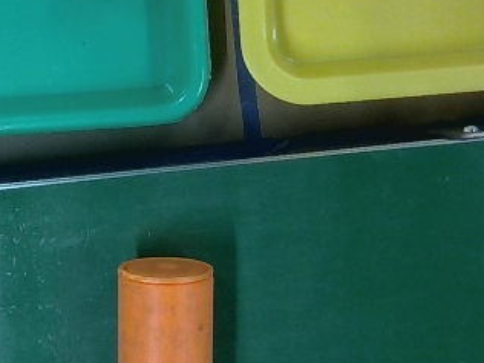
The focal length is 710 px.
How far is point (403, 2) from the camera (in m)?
0.408
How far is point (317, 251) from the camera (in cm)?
36.0
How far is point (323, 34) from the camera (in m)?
0.410
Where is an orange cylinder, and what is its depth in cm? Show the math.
Location: (163, 293)
Opposite edges: (118, 352), (212, 352)
Size in the image = 212 - 118 = 94 px
Physical size: about 4.5 cm
Depth = focal length * physical size / size in the image = 710 * 4.5 / 94 = 34.0 cm
